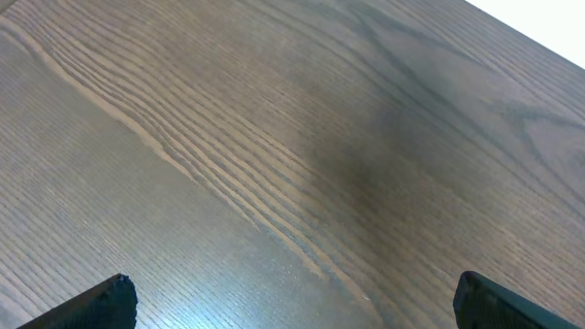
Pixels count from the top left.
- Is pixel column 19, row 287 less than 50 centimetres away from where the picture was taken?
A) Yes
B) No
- A
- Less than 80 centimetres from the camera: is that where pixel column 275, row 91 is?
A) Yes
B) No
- A
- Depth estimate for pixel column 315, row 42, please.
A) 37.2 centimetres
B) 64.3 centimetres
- A
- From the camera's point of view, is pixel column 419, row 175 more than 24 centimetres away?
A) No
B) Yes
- B
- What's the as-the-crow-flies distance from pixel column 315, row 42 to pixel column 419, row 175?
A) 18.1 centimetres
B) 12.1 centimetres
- A
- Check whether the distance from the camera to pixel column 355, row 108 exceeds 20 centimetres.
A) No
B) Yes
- B
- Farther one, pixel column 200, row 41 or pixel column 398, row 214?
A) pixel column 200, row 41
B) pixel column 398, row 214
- A
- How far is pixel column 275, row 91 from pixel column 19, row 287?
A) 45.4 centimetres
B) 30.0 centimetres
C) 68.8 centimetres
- B
